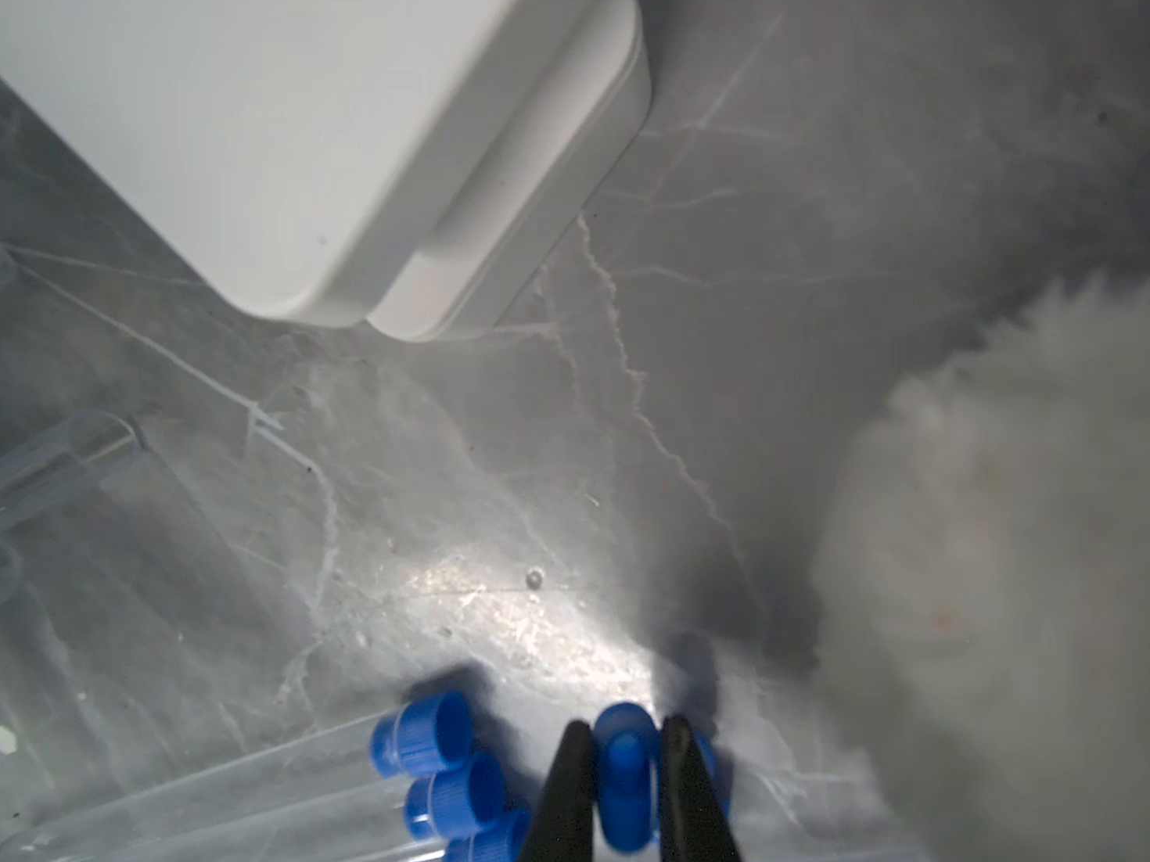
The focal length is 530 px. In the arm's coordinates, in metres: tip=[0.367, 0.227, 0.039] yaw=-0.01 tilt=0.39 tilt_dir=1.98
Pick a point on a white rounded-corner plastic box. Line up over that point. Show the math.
White rounded-corner plastic box: at (361, 150)
Where the gripper would land: (616, 742)
Offset right in the picture ≈ -0.024 m
Offset up in the picture ≈ 0.085 m
Picture right, in the arm's axes = (cos(yaw), sin(yaw)) = (cos(-0.01), sin(-0.01)) = (1.000, -0.010)
Picture up, in the arm's axes = (-sin(yaw), cos(yaw)) = (0.010, 1.000)
Move = offset right × picture right + offset up × picture up = -0.024 × (1.000, -0.010) + 0.085 × (0.010, 1.000) = (-0.023, 0.085) m
Goal = tip + move = (0.367, 0.227) + (-0.023, 0.085) = (0.344, 0.312) m
Length of the move = √((-0.023)² + 0.085²) = 0.088 m
Already lined up (within 0.02 m)? 0.088 ≥ 0.02, so no
